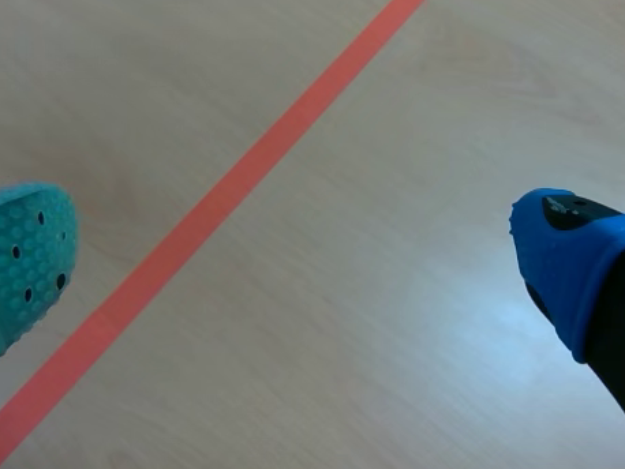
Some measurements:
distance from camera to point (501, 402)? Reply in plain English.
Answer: The distance from the camera to point (501, 402) is 27.4 centimeters.
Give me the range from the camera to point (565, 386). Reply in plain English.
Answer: From the viewpoint of this photo, point (565, 386) is 27.6 centimeters away.
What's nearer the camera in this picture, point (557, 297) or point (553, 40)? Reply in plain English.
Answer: When point (557, 297) and point (553, 40) are compared by distance to the camera, the closer is point (557, 297).
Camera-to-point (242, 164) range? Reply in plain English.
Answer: Along the camera's viewing axis, point (242, 164) is 33.9 centimeters out.
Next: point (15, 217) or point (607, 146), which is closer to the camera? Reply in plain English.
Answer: Comparing point (15, 217) with point (607, 146), the nearer to the camera is point (15, 217).
